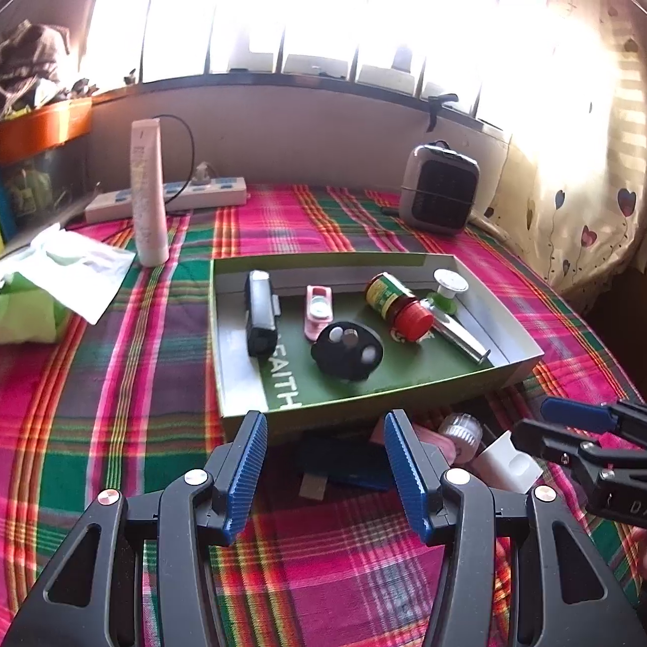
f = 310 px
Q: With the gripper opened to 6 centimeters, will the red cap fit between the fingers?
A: yes
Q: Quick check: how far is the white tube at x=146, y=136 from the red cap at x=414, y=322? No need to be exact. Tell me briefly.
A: Around 27 centimeters.
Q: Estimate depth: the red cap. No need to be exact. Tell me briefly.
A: I'd estimate 22 centimeters.
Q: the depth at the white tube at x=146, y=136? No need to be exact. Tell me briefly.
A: Its depth is about 19 centimeters.
